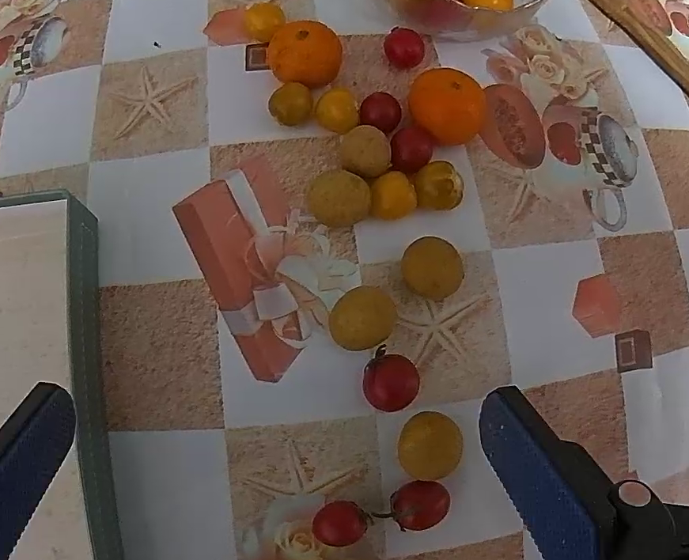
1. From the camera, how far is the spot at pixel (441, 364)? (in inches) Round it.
about 8 inches
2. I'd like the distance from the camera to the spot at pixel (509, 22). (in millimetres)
about 223 millimetres
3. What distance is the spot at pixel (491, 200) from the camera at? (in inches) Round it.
about 9 inches
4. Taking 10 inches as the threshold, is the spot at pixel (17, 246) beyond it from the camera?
nope
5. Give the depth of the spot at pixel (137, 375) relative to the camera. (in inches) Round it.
about 8 inches
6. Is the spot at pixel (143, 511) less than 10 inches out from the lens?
yep
